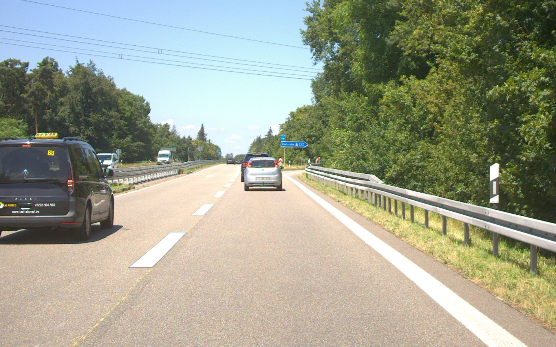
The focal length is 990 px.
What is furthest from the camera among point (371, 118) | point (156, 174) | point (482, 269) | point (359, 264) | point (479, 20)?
point (156, 174)

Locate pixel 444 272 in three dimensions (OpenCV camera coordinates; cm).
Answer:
(230, 140, 1355)

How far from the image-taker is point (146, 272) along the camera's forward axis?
13452 mm

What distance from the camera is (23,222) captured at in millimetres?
15195

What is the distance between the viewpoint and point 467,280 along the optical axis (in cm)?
1258

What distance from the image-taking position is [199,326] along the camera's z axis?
910 cm

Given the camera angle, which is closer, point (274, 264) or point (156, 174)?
point (274, 264)

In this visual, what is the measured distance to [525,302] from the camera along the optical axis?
34.2 feet

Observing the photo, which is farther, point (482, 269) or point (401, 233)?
point (401, 233)

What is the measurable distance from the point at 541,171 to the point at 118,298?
7526 mm

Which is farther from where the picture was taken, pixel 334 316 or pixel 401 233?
pixel 401 233

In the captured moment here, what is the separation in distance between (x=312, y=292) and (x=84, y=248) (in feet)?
21.6

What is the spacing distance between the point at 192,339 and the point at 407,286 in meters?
4.36

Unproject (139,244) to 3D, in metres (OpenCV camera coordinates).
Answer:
(-2.50, 1.35, 18.11)

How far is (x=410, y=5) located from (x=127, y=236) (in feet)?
83.5

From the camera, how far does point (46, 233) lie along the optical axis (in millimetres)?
15124

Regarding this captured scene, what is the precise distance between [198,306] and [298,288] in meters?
1.78

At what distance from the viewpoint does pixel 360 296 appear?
11201mm

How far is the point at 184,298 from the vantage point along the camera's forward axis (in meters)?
10.9

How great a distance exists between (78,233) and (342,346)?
873 cm

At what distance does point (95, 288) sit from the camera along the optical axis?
38.3ft

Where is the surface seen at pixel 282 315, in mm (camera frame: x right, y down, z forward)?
(64, 1439, 9868)

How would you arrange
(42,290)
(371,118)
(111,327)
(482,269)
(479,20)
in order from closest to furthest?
(111,327)
(42,290)
(482,269)
(479,20)
(371,118)
